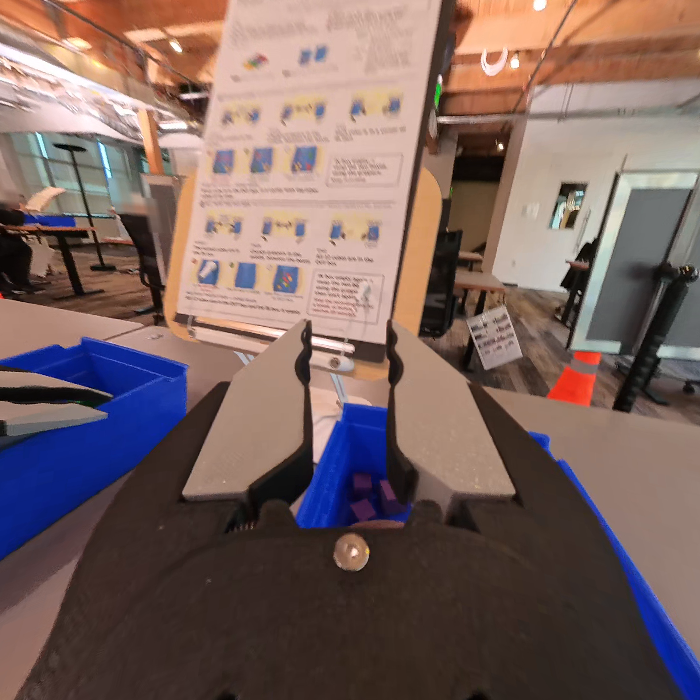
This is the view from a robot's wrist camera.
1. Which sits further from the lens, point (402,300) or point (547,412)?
Point (547,412).
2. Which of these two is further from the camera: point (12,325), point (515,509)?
Point (12,325).
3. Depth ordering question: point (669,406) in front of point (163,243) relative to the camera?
Nope.
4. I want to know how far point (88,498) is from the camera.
~311mm.
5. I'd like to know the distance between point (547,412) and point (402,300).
~394mm.
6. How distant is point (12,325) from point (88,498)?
~740mm.
